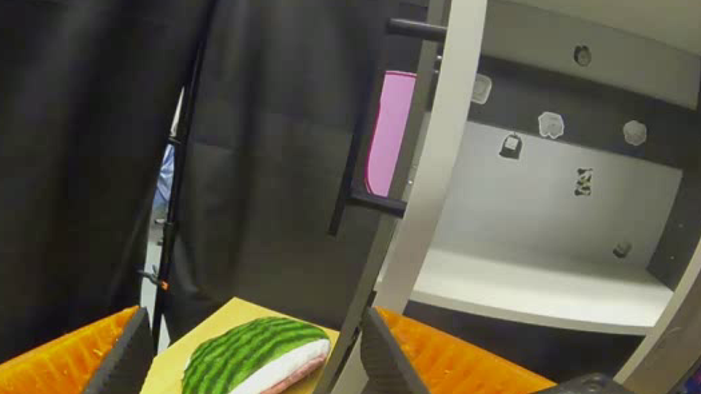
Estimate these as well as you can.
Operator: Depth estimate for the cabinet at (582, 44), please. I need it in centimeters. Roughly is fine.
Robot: Approximately 60cm.
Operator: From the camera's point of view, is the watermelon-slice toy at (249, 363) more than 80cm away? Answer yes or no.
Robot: No.
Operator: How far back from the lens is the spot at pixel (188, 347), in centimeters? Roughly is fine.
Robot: Approximately 69cm.
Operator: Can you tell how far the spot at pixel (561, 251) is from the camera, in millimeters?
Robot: Approximately 665mm.
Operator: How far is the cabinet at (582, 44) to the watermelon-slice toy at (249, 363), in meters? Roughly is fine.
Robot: Approximately 0.76m.
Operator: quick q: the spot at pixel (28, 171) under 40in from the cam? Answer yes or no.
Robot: Yes.
